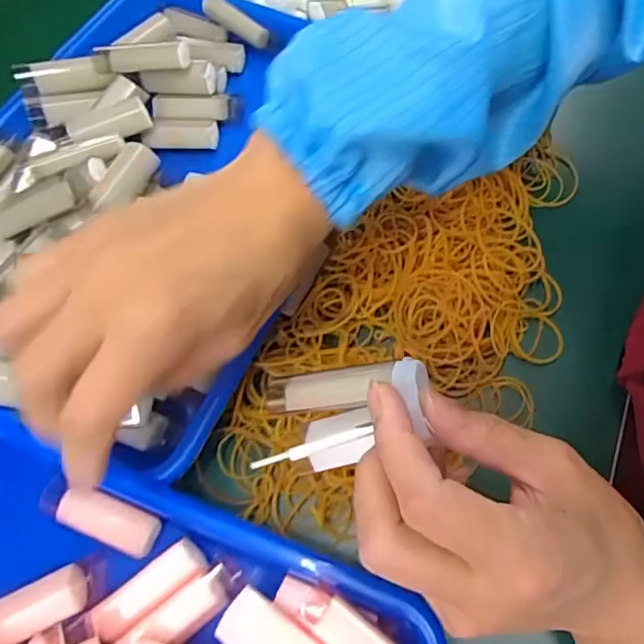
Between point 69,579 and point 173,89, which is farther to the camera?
point 173,89

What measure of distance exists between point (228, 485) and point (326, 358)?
3.38 inches

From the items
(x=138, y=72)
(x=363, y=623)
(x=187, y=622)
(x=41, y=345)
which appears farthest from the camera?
(x=138, y=72)

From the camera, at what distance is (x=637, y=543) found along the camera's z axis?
0.19m

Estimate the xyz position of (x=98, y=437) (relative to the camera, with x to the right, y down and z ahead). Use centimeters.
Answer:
(-7.6, 4.0, 21.3)

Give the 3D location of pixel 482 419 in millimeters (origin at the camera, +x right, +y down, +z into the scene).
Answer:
(67, 39, 205)

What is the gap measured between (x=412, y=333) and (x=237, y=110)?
215mm

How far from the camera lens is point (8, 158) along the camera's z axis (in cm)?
38.1

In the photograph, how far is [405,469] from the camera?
0.18 metres

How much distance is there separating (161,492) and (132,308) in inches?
5.02

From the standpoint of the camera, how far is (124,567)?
299 millimetres

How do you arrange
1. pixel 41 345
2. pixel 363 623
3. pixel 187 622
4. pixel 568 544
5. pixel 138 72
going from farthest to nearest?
pixel 138 72 > pixel 187 622 > pixel 363 623 > pixel 41 345 > pixel 568 544

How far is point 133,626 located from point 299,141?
0.786 ft

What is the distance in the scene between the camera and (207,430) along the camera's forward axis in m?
0.31

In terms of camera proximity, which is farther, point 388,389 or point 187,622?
point 187,622

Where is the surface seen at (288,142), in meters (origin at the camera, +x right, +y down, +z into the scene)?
(-0.011, -0.076, 0.219)

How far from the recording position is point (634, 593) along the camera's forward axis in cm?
18.6

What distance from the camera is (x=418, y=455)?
0.595 ft

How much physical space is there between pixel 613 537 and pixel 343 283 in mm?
205

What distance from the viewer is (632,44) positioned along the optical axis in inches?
8.12

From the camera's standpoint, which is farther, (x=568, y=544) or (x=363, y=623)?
(x=363, y=623)

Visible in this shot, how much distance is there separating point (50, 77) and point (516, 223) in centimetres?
33.5

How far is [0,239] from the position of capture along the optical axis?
357 millimetres
